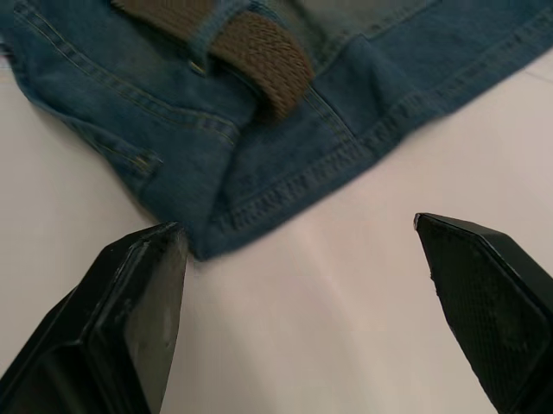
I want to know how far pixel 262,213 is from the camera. 18.3 centimeters
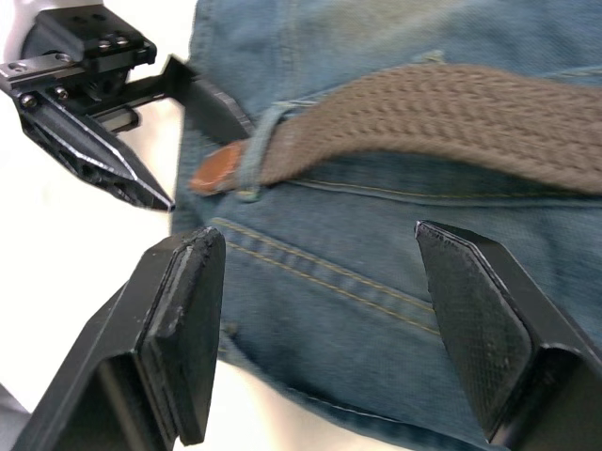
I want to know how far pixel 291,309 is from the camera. 14.3 centimeters
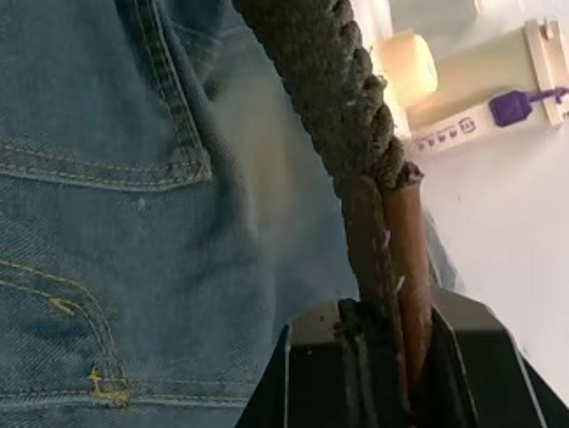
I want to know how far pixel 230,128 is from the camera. 37.3 centimeters
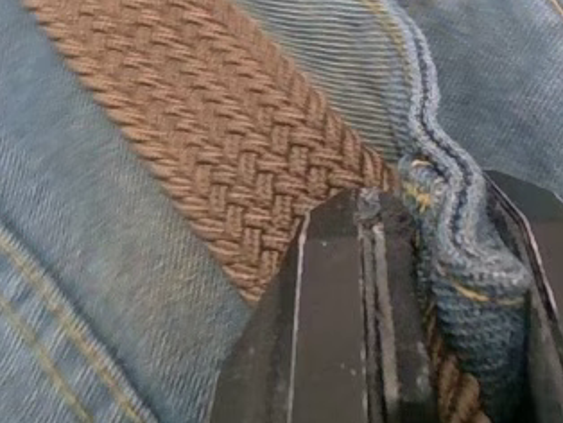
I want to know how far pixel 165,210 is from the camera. 11.2 centimeters
